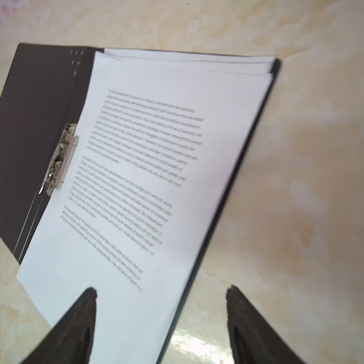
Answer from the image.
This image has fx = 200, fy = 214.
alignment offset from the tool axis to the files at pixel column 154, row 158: 0.3 centimetres left and 1.6 centimetres up
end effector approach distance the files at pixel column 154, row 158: 13.0 centimetres
